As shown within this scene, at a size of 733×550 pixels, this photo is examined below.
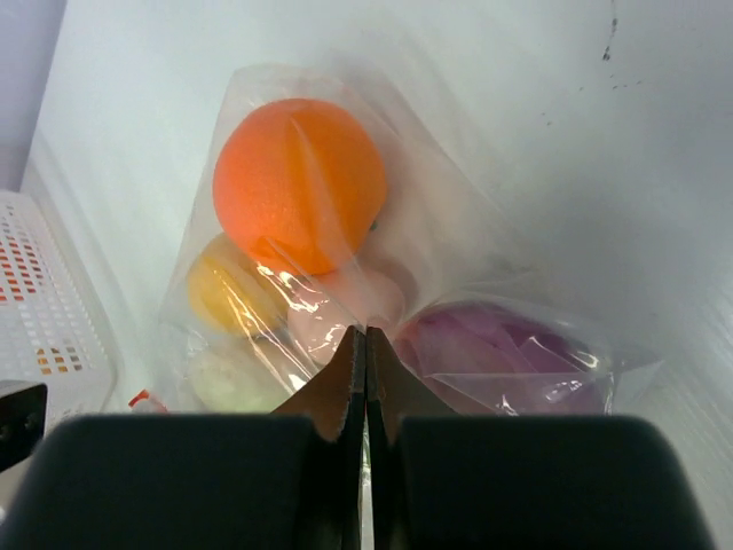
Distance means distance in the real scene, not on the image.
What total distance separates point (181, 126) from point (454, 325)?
257 millimetres

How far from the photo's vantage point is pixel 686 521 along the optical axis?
0.029 m

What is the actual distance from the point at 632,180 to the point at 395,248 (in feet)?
0.345

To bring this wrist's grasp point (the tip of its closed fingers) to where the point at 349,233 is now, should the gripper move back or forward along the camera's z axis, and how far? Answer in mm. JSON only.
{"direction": "forward", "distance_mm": 37}

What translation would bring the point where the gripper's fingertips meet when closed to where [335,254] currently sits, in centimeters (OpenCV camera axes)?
(-1.3, -3.0, 3.8)

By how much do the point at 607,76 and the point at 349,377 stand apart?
14.3cm

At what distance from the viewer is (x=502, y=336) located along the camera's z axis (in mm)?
188

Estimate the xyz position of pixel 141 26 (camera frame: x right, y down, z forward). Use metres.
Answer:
(-0.180, -0.198, 0.347)

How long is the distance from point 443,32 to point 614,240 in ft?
0.375

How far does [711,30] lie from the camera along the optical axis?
140 mm

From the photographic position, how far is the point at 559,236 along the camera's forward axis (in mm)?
175

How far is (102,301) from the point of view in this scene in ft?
1.491

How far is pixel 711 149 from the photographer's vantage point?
0.143m

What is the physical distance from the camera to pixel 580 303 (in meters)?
0.173

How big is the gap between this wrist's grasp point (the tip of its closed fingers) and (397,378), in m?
0.052

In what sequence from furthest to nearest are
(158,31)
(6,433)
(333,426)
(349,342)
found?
(158,31), (6,433), (349,342), (333,426)

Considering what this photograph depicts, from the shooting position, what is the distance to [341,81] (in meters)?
0.232

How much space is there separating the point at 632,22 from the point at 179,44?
0.961ft

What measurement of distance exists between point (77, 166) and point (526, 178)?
46.1cm

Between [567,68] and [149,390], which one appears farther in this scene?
[149,390]

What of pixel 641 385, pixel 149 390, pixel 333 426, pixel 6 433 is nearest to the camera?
pixel 333 426

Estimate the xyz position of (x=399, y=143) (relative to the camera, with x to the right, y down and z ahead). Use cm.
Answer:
(1.3, -6.5, 21.5)

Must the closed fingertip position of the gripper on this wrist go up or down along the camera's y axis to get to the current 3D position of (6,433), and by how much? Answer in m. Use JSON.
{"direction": "down", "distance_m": 0.062}

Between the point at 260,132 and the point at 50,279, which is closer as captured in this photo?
the point at 260,132

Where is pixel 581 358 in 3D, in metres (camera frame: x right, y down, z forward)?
(0.081, 0.030, 0.172)

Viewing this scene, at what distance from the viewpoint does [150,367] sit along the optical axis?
40.3 centimetres

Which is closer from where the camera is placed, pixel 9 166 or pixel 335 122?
pixel 335 122
